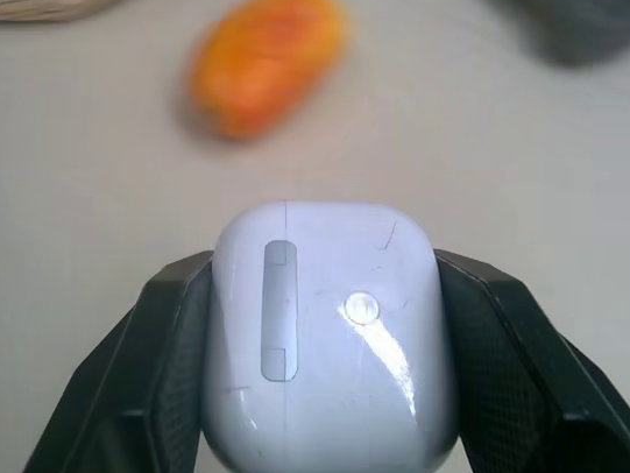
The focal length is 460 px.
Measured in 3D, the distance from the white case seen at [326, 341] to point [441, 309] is 0.024 meters.
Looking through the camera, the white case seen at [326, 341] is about 0.077 meters away.
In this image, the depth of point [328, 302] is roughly 0.081 meters.
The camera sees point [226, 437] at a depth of 0.071 meters.
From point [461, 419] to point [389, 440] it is 0.015 meters.
